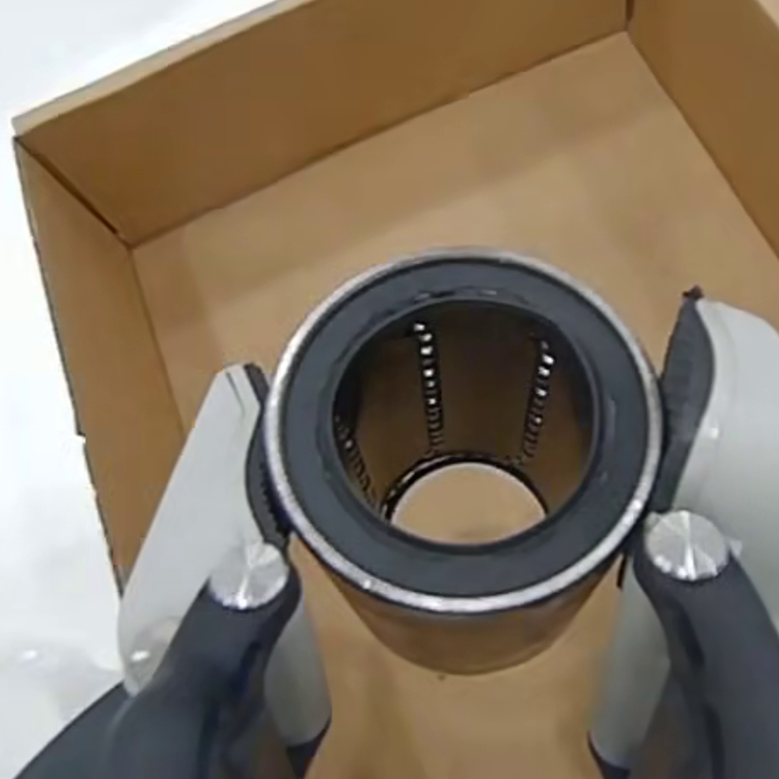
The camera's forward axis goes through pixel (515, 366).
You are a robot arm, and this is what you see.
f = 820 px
<question>Hey, could you tell me where the linear bearing sits relative to the gripper camera? Give me x, y, z in centimetres, with the axes defined as x right, y down, z forward.</question>
<answer>-0.3, 2.6, 10.1</answer>
